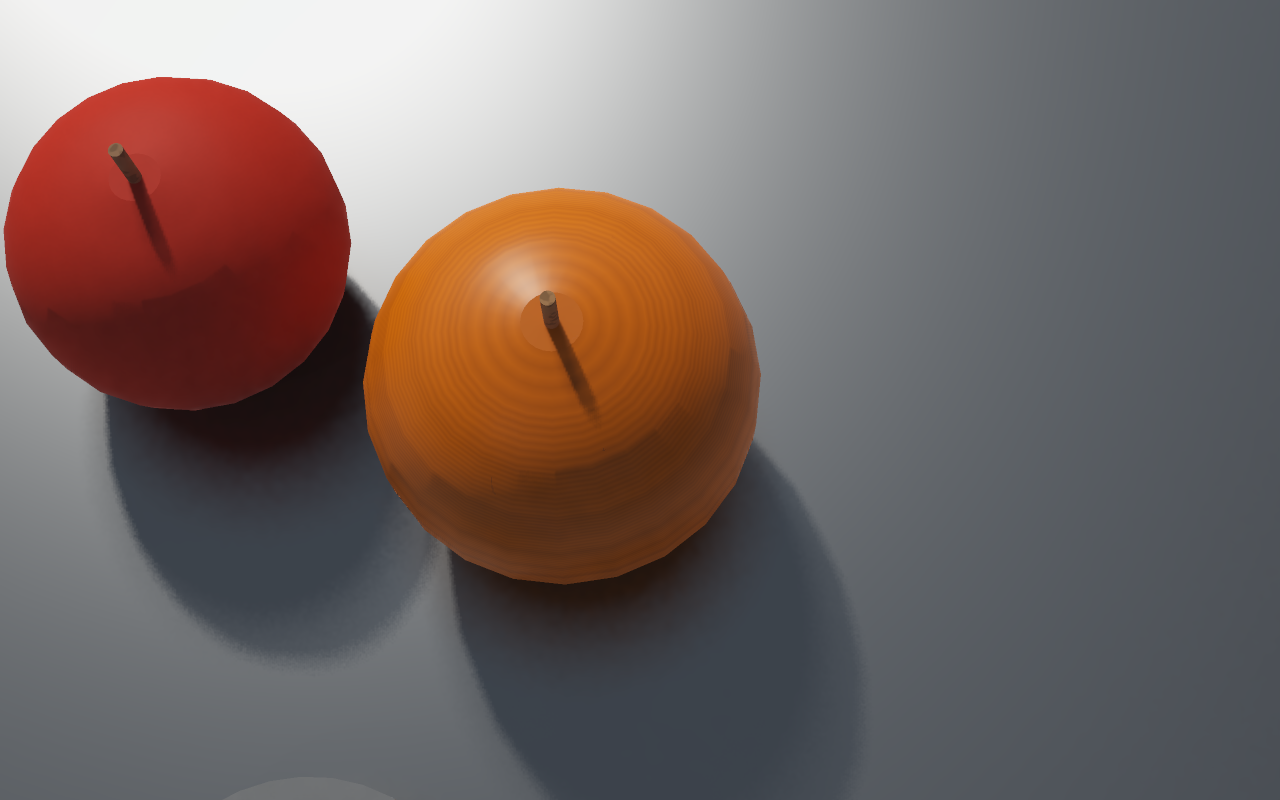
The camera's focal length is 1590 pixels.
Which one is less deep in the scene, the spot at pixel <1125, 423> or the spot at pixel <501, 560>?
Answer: the spot at pixel <501, 560>
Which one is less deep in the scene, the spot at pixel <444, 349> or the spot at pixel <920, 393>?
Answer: the spot at pixel <444, 349>
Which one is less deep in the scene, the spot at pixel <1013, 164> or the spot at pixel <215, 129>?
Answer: the spot at pixel <215, 129>
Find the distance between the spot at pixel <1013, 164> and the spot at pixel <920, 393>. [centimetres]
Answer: 5.5 centimeters
